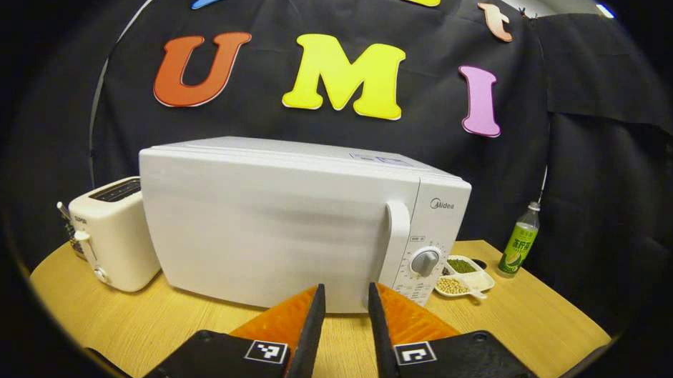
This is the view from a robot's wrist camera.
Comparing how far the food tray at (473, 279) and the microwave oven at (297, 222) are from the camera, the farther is the food tray.
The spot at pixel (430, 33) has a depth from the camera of 54.4 centimetres.
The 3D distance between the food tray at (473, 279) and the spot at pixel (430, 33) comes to 82.1 centimetres.
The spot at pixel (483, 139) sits 60.1 centimetres from the camera.
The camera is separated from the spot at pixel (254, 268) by 23.4 centimetres.
